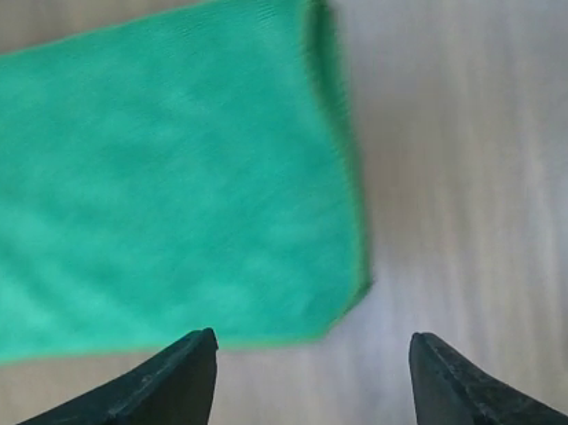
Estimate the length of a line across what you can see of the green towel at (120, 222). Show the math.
Real span: about 14.8 cm
Opposite edges: (105, 30), (130, 348)
Span in the image = sqrt((130 - 105)^2 + (348 - 30)^2) = 319 px
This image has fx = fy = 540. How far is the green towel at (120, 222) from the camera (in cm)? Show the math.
Depth = focal length * real span / span in the image = 540 * 14.8 / 319 = 25.1 cm
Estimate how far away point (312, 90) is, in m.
0.22
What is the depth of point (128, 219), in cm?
25.0
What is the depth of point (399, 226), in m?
0.23
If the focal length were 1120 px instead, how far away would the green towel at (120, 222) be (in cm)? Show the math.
Depth = focal length * real span / span in the image = 1120 * 14.8 / 319 = 52.0 cm
